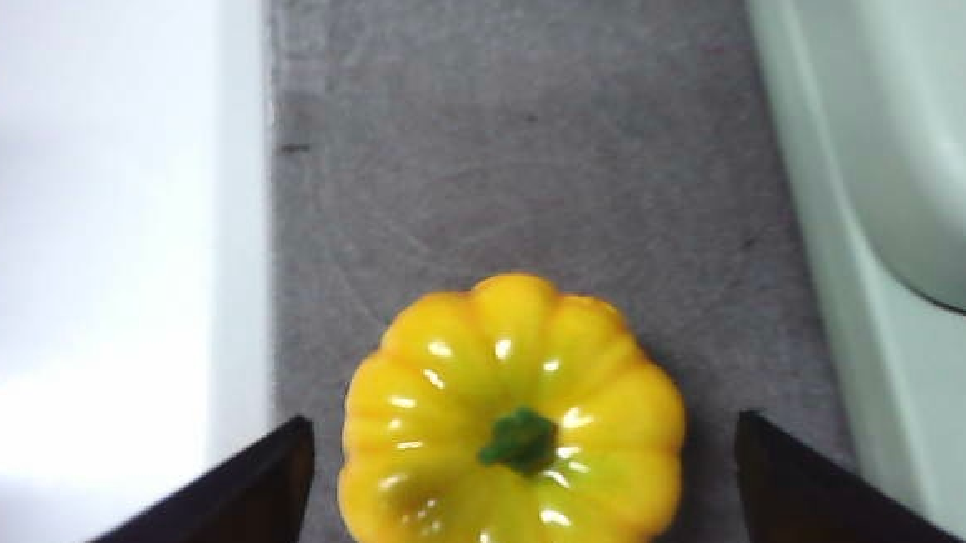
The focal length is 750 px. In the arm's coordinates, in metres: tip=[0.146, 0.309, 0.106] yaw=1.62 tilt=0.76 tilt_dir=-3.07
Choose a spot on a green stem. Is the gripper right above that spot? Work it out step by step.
Green stem: at (523, 435)
Where the gripper would land: (530, 464)
Error right in the image ≈ -0.002 m
Error up in the image ≈ 0.005 m
Image right, in the arm's axes = (cos(yaw), sin(yaw)) = (cos(1.62), sin(1.62)) = (-0.049, 0.999)
Image up, in the arm's axes = (-sin(yaw), cos(yaw)) = (-0.999, -0.049)
Move = error right · image right + error up · image up = -0.002 · (-0.049, 0.999) + 0.005 · (-0.999, -0.049) = (-0.005, -0.002) m
New position = tip + move = (0.146, 0.309) + (-0.005, -0.002) = (0.141, 0.307) m
Distance to move = √((-0.005)² + (-0.002)²) = 0.005 m
Lined up (within 0.02 m)? 0.005 < 0.02, so yes
